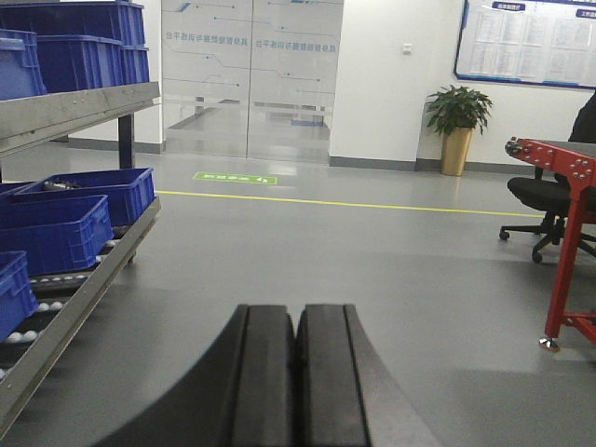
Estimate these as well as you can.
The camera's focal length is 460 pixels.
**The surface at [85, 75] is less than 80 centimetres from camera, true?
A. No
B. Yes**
A

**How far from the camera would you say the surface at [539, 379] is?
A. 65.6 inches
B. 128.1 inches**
A

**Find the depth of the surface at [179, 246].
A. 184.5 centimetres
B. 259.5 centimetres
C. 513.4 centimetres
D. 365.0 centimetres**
B

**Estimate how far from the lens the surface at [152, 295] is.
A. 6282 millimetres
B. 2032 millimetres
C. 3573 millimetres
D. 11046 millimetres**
B

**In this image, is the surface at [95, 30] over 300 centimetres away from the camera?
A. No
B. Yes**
A

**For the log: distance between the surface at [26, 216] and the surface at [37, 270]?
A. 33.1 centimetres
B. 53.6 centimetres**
A

